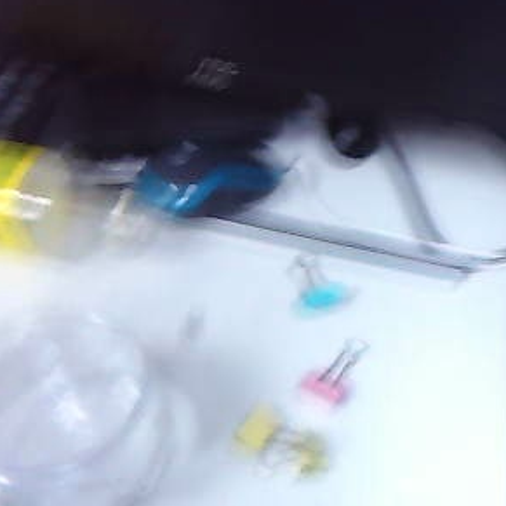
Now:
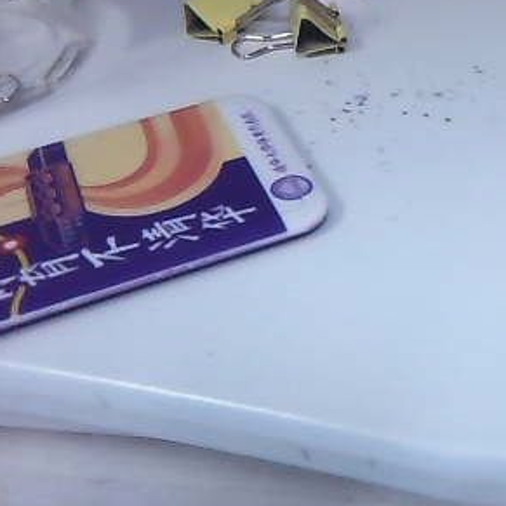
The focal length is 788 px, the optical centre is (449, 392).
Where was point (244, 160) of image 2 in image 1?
out of view
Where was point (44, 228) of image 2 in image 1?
out of view
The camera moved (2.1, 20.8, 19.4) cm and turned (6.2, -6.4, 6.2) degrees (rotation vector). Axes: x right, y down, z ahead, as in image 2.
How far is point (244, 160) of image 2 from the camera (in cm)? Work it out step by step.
In image 1: out of view, so can't triangulate
Depth by eye ≈ 21.0 cm
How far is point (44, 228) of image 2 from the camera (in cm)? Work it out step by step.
In image 1: out of view, so can't triangulate
Depth by eye ≈ 19.2 cm
